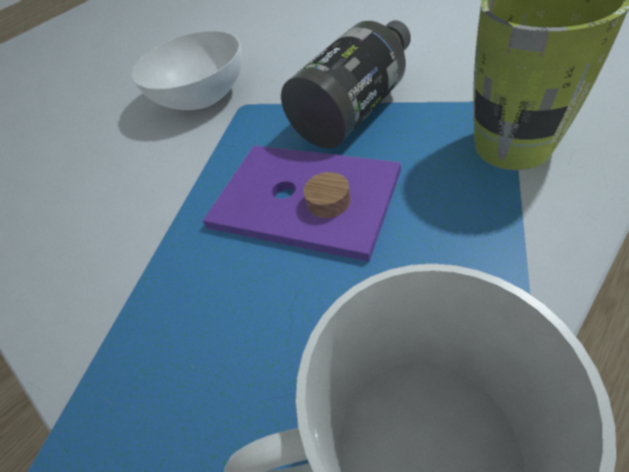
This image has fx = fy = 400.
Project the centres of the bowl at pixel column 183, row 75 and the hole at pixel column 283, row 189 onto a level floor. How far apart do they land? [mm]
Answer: 202
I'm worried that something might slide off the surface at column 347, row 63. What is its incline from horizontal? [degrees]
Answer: 28
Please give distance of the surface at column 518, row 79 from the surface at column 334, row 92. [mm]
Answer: 127
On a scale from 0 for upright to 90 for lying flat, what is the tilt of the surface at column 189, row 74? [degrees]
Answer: 50
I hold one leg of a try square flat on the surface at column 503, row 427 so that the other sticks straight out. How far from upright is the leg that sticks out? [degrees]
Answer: 0
